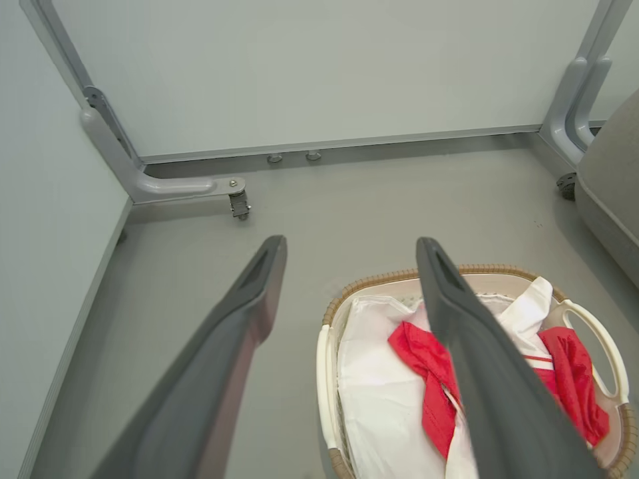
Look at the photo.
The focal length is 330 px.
Quick one: depth of the spot at (x=451, y=58)? Measure in cm. Round it. Tell me briefly. The distance from the camera to the spot at (x=451, y=58) is 60 centimetres.
Find the depth of the spot at (x=271, y=402). Measure in cm. Round it. Tell me briefly. The spot at (x=271, y=402) has a depth from the camera of 46 centimetres.
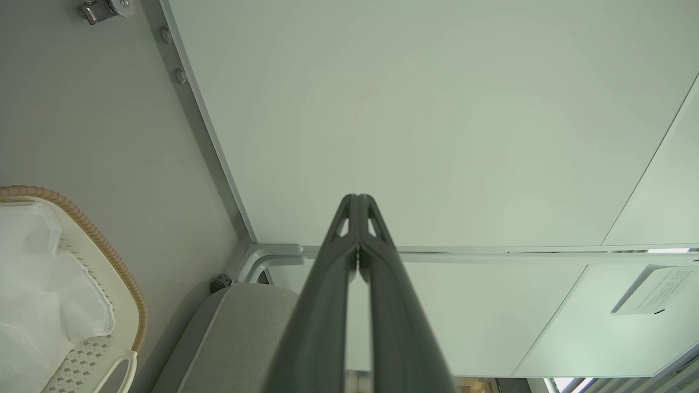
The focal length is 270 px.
Quick one: depth of the spot at (x=297, y=29)? Measure in cm. Round it. Tell me briefly. The distance from the camera to the spot at (x=297, y=29) is 54 centimetres.
Find the depth of the spot at (x=180, y=352). Measure in cm. Round it. Tell me briefly. The spot at (x=180, y=352) has a depth from the camera of 58 centimetres.
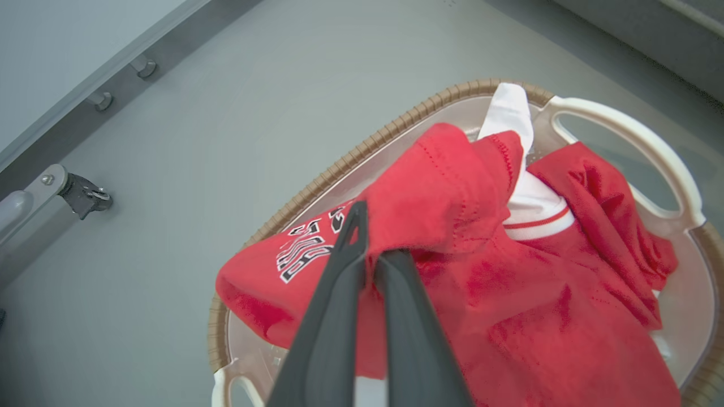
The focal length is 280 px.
Quick one: depth of the spot at (x=342, y=286)? Measure in cm. Round it. Tell me briefly. The distance from the camera to the spot at (x=342, y=286) is 7 centimetres.
Find the depth of the spot at (x=463, y=60). Measure in cm. Round it. Tell me briefly. The spot at (x=463, y=60) has a depth from the camera of 39 centimetres.
